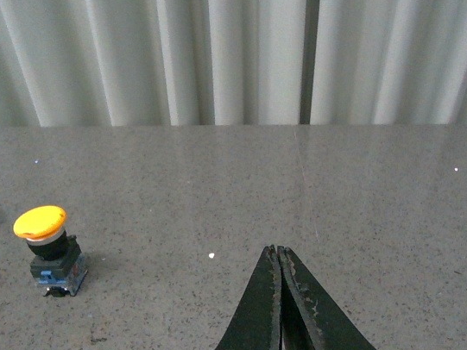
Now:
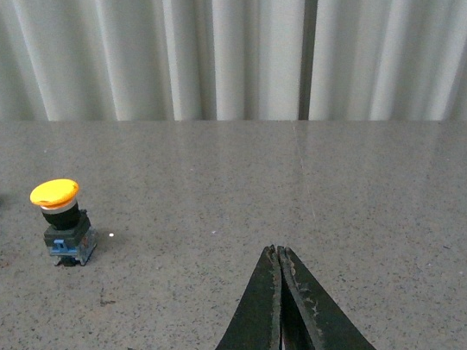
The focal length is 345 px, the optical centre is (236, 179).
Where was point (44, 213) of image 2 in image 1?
[29, 244]
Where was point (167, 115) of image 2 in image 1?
[164, 119]
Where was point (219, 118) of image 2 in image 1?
[218, 123]
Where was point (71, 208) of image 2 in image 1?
[58, 238]
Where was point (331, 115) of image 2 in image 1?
[334, 119]
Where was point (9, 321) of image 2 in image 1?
out of view
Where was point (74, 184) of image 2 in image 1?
[61, 211]
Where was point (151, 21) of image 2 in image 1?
[145, 22]
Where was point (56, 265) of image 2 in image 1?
[44, 295]
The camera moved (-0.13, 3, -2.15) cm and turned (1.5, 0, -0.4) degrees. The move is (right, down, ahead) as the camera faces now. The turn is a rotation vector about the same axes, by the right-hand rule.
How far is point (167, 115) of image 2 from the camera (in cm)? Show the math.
Match in image 1: (164, 119)
Lens distortion: small
Corrected for the turn = (164, 119) rotated by (-1.5, 0, 0.4) degrees = (165, 128)
Parallax in y = 128 - 115 = 13 px
Pixels from centre = 128 - 179 = -51 px
Depth = (focal length * move down - pixels from centre * move ahead) / parallax = (345 * 3 - (-51) * (-2.15)) / 13 = (1035 - 109.65) / 13 = 925.35 / 13 = 71.2 cm
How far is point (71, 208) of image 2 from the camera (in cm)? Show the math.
Match in image 1: (58, 238)
Lens distortion: small
Corrected for the turn = (58, 238) rotated by (-1.5, 0, 0.4) degrees = (57, 246)
Parallax in y = 246 - 208 = 38 px
Pixels from centre = 246 - 179 = 67 px
Depth = (focal length * move down - pixels from centre * move ahead) / parallax = (345 * 3 - 67 * (-2.15)) / 38 = (1035 - (-144.05)) / 38 = 1179.05 / 38 = 31.0 cm
